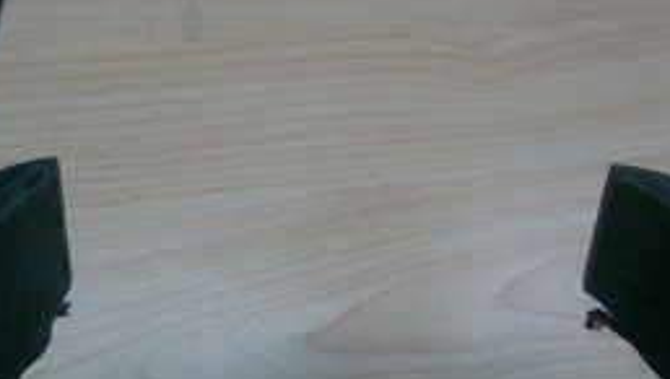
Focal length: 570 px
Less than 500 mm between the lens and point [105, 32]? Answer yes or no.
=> yes
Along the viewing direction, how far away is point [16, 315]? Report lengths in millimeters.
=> 73
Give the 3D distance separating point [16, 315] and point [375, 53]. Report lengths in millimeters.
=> 193
